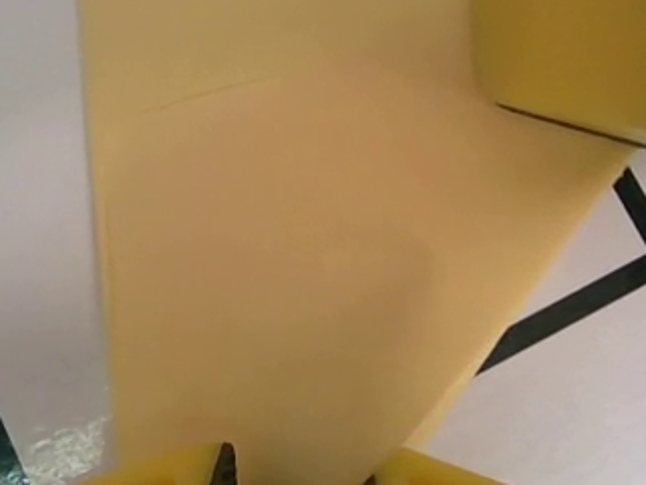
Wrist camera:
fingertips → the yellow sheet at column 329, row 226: 3.7cm
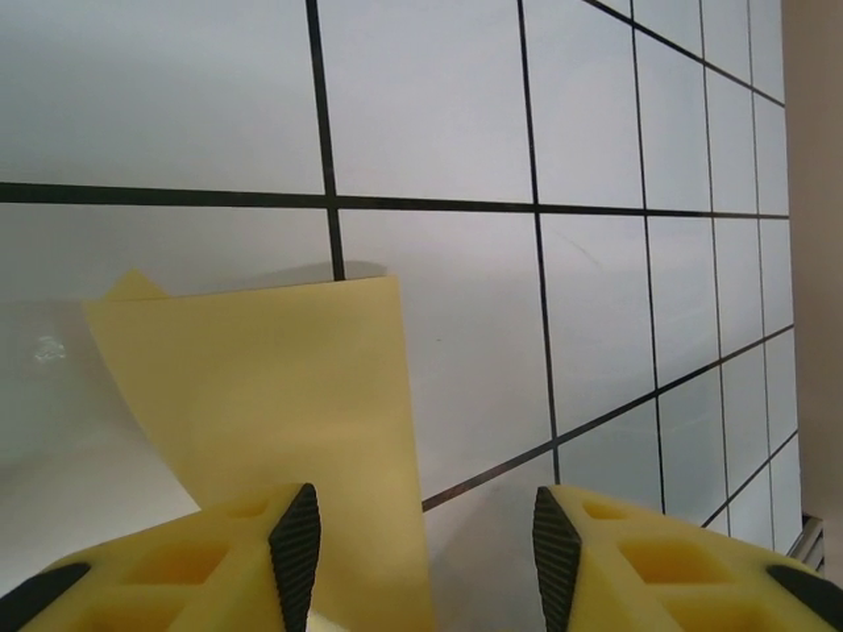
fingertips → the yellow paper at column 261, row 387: 6.3cm
